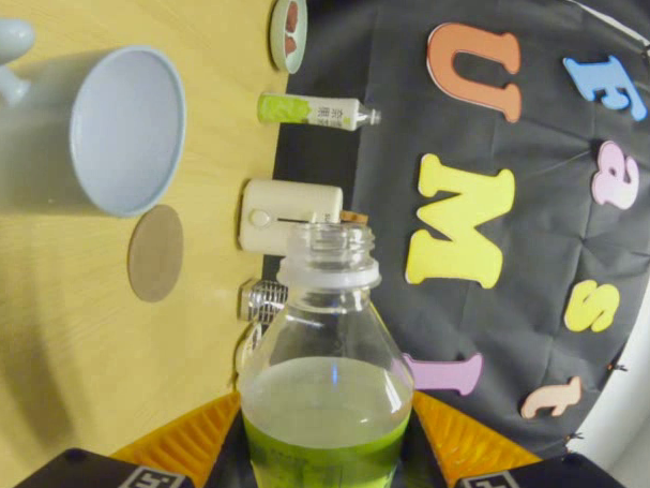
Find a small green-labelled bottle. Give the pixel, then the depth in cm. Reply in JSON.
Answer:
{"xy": [315, 113], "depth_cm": 52.0}

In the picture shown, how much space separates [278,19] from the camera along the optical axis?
444 mm

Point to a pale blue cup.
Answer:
(64, 135)

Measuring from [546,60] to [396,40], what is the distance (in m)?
0.470

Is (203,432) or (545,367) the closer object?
(203,432)

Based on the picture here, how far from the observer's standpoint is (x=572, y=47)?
27.08 inches

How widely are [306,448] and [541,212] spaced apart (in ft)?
2.965

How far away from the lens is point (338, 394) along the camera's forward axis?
9.0 cm

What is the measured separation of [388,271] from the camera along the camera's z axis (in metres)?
0.790

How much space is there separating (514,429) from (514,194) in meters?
0.888

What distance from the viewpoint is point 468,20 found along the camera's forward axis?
683 mm

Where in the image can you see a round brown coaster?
[156,253]

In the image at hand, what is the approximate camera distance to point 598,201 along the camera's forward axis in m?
0.753

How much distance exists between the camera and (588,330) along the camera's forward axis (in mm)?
824

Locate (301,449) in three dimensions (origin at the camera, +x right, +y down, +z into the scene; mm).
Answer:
(-7, 69, 84)

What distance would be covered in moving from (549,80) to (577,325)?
0.844 m

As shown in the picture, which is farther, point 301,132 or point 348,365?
point 301,132

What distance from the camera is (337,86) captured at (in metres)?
0.731

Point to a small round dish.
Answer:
(289, 29)

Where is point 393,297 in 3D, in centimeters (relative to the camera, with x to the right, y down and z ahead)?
(16.2, 14.5, 79.7)
